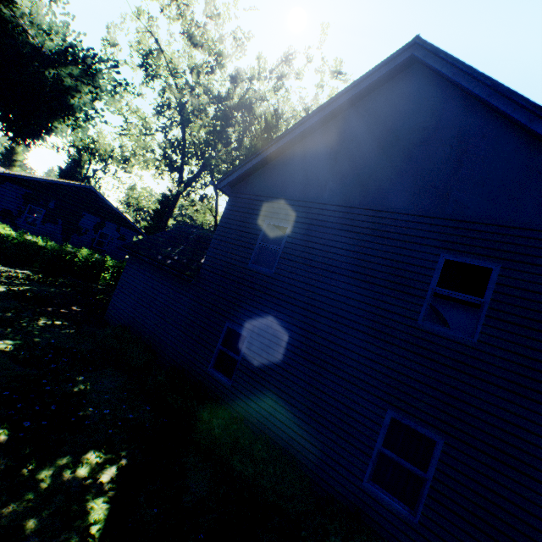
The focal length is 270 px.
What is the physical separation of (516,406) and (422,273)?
9.12 ft

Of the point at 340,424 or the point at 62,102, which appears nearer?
the point at 340,424

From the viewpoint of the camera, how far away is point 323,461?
607 cm

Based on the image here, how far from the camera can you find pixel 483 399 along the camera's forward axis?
4926mm

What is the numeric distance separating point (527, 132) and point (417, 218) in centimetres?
257

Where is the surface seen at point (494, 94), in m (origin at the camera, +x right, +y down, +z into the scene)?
(4.65, -3.68, 5.64)

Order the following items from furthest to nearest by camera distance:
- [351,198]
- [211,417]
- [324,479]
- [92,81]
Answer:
1. [92,81]
2. [351,198]
3. [211,417]
4. [324,479]

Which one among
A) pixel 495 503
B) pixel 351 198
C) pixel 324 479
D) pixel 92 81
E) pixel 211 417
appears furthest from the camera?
pixel 92 81

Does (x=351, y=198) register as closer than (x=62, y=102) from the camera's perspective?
Yes

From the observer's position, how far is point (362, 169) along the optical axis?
292 inches

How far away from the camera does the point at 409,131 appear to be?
697cm

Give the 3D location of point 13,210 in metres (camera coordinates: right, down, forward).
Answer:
(-18.42, -4.34, 19.42)

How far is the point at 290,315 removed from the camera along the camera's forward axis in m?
7.44

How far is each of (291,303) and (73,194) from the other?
23.0 meters

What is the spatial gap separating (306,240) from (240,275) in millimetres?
2444

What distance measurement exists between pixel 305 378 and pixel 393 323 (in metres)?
2.51

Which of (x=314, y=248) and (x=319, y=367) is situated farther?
(x=314, y=248)

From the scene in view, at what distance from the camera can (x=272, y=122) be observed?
2352 centimetres

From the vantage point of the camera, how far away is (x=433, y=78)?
7000 mm

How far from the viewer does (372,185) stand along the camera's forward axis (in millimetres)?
7141

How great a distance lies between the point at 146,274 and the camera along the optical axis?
1161 centimetres

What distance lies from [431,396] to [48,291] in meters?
16.4

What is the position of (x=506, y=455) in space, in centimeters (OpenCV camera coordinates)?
(398, 312, 459)
